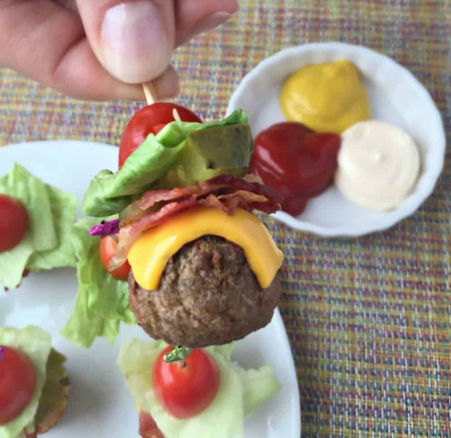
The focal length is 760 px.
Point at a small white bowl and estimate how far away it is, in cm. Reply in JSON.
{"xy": [384, 106], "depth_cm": 33.5}
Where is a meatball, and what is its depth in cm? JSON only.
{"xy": [204, 296], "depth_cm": 17.7}
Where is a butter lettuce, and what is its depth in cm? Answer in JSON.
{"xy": [144, 166], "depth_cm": 17.2}
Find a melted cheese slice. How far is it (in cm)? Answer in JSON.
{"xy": [197, 227], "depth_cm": 17.7}
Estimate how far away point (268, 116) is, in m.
0.337
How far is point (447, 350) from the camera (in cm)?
29.3
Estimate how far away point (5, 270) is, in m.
0.276
